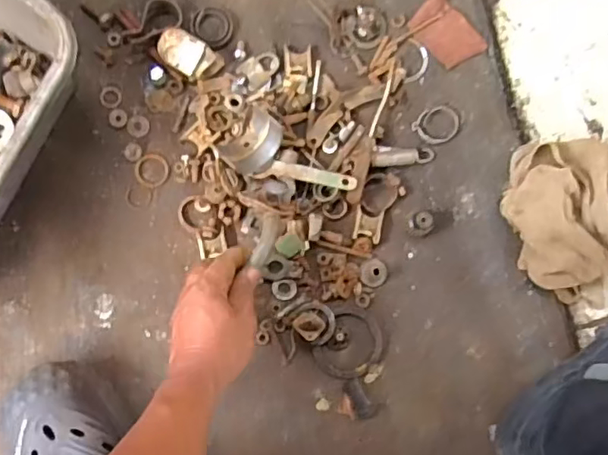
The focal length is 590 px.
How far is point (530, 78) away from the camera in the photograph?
2.230ft

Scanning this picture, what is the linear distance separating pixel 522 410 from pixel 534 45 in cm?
40.2

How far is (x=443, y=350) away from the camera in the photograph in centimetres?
61.8

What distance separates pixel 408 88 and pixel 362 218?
151 mm

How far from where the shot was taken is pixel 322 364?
598 millimetres

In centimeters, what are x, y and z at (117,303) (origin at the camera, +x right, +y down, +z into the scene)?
(-18.8, 7.8, 58.4)

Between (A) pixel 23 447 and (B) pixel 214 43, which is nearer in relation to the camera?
(A) pixel 23 447

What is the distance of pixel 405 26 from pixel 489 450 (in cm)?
45.5

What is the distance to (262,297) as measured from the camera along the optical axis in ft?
1.966

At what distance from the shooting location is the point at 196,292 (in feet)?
1.559

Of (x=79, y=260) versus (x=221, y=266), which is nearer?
(x=221, y=266)

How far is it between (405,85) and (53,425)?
486 millimetres

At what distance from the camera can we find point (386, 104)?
64.2cm

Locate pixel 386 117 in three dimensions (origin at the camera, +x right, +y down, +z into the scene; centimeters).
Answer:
(8.8, -11.8, 64.4)

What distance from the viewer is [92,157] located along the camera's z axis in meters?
0.596

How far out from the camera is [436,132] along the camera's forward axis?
2.105 ft

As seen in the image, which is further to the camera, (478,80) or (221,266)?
(478,80)

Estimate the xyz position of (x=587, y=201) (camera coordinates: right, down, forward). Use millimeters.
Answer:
(286, -25, 604)

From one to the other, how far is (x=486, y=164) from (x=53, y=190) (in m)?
0.451

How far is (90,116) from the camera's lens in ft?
1.958

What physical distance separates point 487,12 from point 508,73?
0.071m
